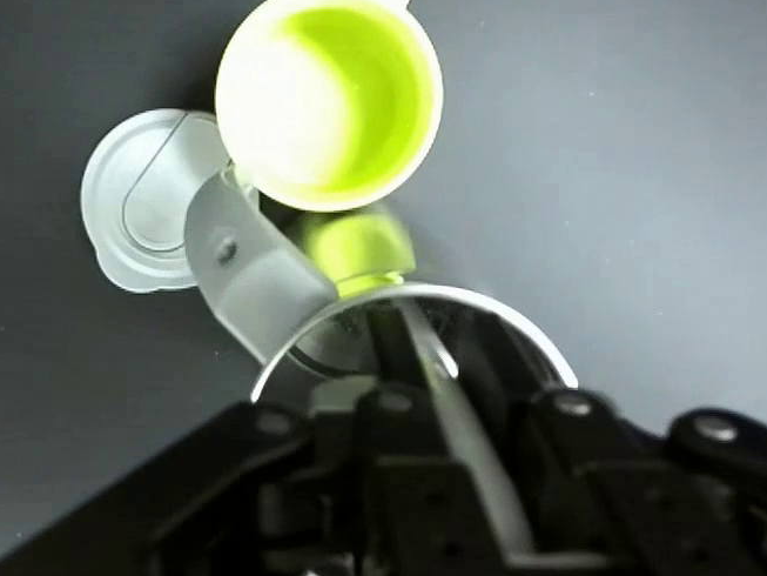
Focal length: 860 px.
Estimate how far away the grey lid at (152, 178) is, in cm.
41.9
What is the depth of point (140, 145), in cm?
41.3
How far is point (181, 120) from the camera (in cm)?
41.1
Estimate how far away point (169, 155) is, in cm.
41.3
